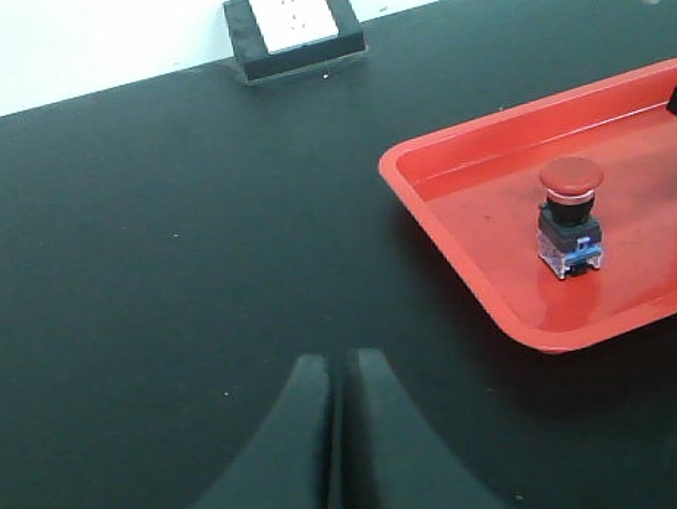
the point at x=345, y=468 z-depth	11.9 cm
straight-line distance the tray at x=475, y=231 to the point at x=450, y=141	9.6 cm
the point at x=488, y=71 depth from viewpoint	75.7 cm
